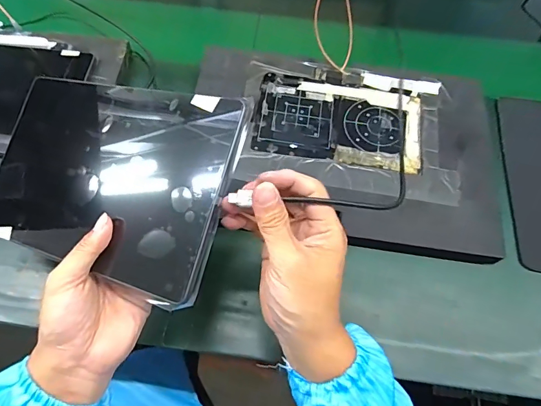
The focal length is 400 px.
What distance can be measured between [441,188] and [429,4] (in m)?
0.47

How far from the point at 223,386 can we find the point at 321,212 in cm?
89.8

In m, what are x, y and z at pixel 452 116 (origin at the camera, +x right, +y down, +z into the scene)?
(0.236, -0.112, 0.519)

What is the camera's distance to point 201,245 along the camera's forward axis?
30.1 cm

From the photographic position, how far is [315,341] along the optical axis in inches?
11.51

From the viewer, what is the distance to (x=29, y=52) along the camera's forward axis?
1.715ft

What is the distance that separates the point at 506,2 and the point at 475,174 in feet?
1.35

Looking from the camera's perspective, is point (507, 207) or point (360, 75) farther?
point (360, 75)

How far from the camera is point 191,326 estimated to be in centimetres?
41.8

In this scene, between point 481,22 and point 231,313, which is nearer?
point 231,313

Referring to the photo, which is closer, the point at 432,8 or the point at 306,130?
the point at 306,130

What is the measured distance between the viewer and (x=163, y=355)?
0.60m

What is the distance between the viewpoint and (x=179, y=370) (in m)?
0.59

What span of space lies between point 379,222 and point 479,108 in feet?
0.72

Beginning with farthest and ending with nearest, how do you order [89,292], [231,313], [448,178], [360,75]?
[360,75], [448,178], [231,313], [89,292]

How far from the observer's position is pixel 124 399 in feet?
1.78

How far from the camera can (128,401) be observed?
0.54 meters

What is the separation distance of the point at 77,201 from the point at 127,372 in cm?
33.2

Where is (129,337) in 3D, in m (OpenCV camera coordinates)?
(-0.118, 0.113, 0.330)

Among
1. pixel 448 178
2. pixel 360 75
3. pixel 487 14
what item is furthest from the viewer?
pixel 487 14

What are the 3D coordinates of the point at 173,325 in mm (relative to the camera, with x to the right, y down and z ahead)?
(-103, 130, 418)

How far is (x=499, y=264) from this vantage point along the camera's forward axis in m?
0.47

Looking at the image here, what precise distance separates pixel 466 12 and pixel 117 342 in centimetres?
78.5
